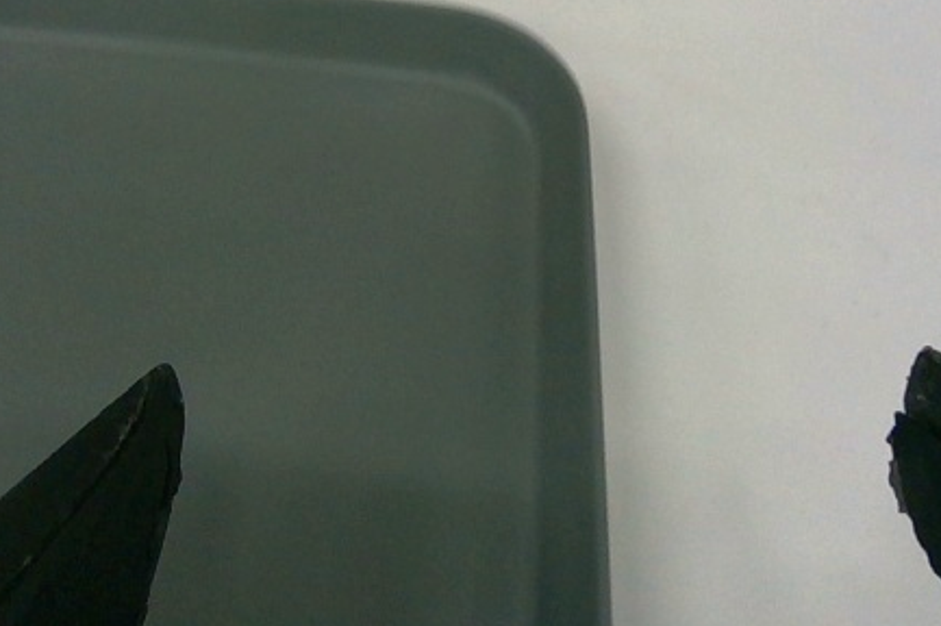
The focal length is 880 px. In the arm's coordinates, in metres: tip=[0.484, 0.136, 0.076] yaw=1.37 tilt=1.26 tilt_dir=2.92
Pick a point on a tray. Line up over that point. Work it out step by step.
Tray: at (38, 183)
Spot straight below the gripper: (488, 567)
Error right in the picture ≈ -0.101 m
Error up in the picture ≈ 0.078 m
Picture right, in the arm's axes = (cos(yaw), sin(yaw)) = (cos(1.37), sin(1.37)) = (0.199, 0.980)
Picture up, in the arm's axes = (-sin(yaw), cos(yaw)) = (-0.980, 0.199)
Move = error right · picture right + error up · picture up = -0.101 · (0.199, 0.980) + 0.078 · (-0.980, 0.199) = (-0.097, -0.083) m
Target = tip + move = (0.484, 0.136) + (-0.097, -0.083) = (0.387, 0.053) m
Distance to move = √((-0.097)² + (-0.083)²) = 0.128 m
Lined up before the move (within 0.02 m)? 0.128 ≥ 0.02, so no
